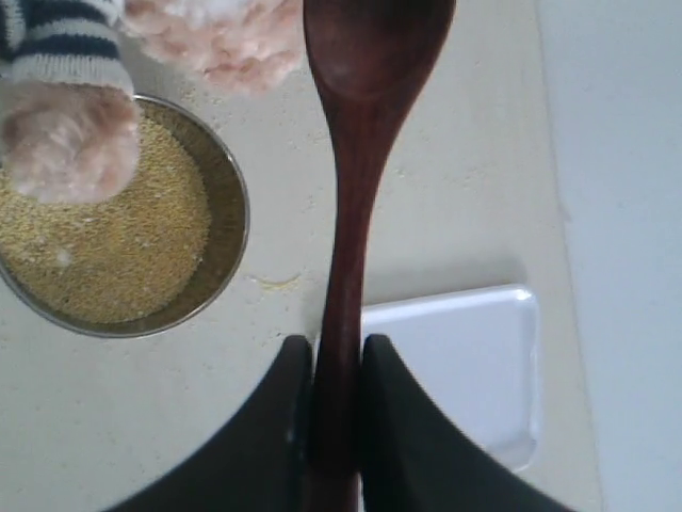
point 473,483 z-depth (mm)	66
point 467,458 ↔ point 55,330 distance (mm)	332
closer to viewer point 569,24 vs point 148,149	point 148,149
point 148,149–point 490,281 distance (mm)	348
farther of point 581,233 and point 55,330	point 581,233
